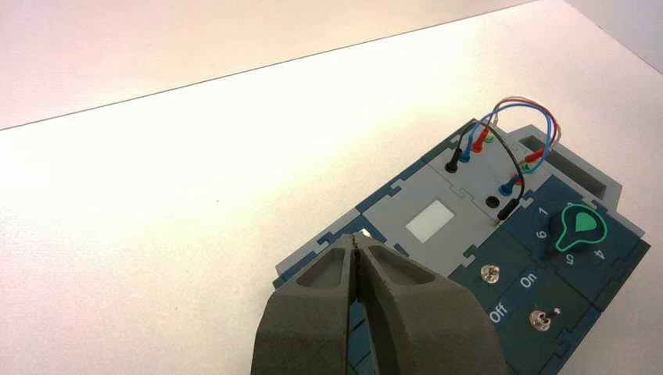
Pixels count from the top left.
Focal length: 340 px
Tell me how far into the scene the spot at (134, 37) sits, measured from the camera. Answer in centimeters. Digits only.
49.3
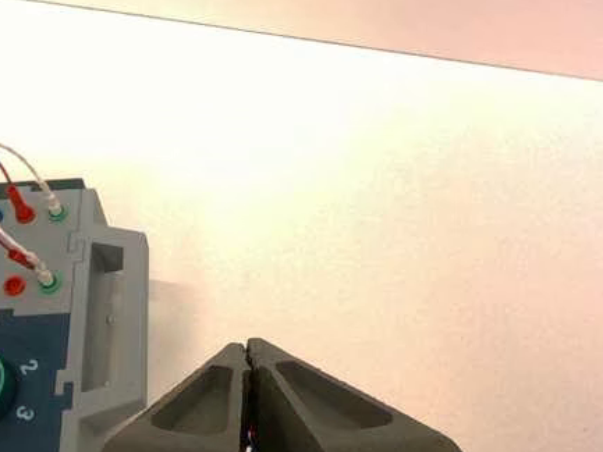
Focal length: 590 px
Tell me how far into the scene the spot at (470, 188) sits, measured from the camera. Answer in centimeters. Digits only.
54.9
